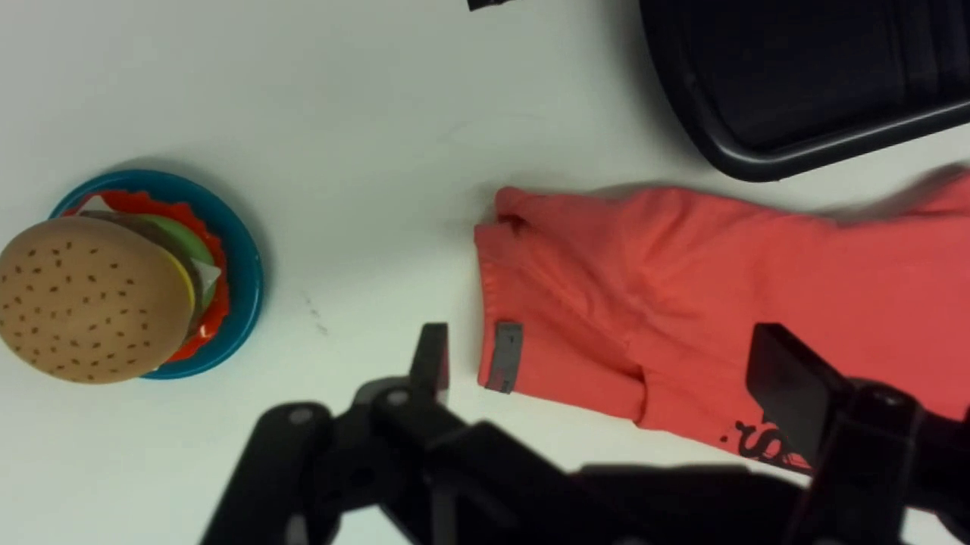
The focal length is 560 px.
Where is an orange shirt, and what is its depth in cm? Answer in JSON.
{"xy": [721, 295], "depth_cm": 26.9}
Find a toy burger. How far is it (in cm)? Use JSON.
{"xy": [98, 303], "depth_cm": 20.1}
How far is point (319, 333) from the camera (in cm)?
27.9
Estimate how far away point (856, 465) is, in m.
0.088
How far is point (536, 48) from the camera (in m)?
0.264
